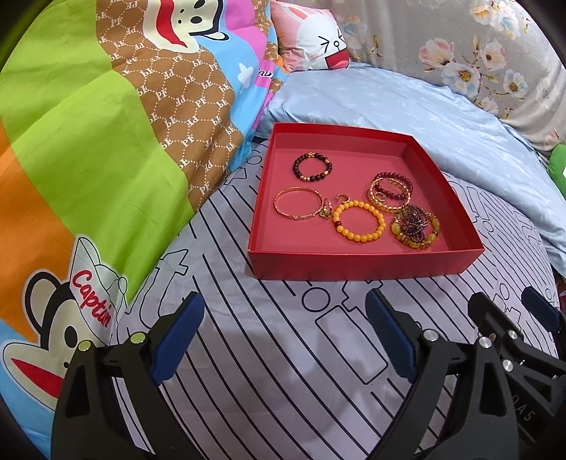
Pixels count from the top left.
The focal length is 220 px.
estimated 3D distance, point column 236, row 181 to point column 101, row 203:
0.183 m
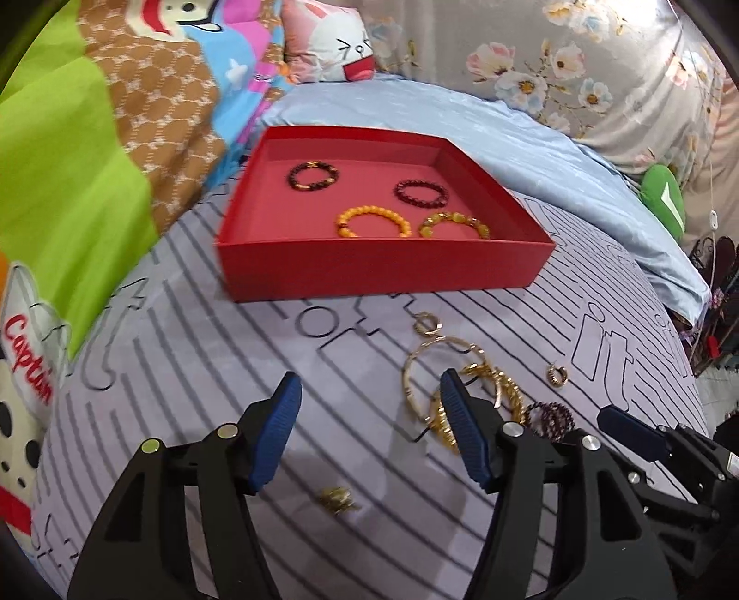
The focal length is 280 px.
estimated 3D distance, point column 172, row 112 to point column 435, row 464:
0.365 m
